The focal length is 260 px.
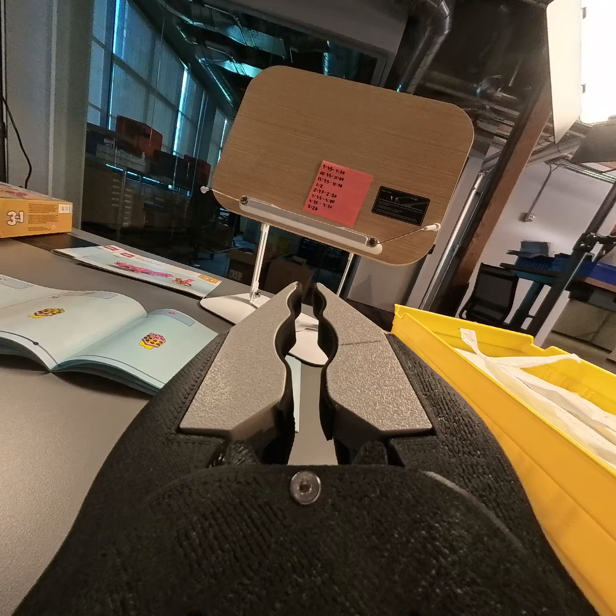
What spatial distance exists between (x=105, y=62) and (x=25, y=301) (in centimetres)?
470.9

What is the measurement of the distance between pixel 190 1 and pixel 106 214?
2484 mm

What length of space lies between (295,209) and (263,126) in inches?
5.51

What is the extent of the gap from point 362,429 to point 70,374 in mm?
236

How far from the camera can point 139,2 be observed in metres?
3.237

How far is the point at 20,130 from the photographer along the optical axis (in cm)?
240.4

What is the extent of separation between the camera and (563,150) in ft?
9.140

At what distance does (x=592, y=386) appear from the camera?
0.935 feet

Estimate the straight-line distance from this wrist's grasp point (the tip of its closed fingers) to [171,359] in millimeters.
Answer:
157

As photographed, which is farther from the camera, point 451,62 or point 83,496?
point 451,62

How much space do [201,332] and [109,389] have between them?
0.112 meters

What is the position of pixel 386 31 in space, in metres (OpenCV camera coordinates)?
(0.655, -2.301, 2.149)

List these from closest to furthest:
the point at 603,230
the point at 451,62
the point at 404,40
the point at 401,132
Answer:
the point at 401,132 → the point at 404,40 → the point at 451,62 → the point at 603,230

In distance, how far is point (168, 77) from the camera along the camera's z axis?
418.3 cm

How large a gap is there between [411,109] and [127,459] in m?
0.471

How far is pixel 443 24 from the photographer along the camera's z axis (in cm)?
203.7

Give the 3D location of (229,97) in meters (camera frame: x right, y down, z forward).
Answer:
(-1.450, -3.903, 4.797)

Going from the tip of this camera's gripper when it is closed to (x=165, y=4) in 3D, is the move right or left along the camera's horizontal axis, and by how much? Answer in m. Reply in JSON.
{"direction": "left", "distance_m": 1.566}

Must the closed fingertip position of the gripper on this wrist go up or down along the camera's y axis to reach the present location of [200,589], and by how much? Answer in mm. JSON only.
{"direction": "down", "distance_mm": 56}

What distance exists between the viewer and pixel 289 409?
0.221 m

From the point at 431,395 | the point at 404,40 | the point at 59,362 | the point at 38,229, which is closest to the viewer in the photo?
the point at 431,395

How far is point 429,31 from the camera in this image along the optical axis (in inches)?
83.26

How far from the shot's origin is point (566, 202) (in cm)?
410.3

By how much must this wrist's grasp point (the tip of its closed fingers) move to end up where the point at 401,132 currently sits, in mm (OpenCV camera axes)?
(131, -231, 207)

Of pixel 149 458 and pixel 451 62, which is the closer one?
pixel 149 458

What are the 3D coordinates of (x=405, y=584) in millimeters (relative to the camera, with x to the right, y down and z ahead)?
(15, 42, 39)

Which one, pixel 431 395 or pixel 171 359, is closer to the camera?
pixel 431 395
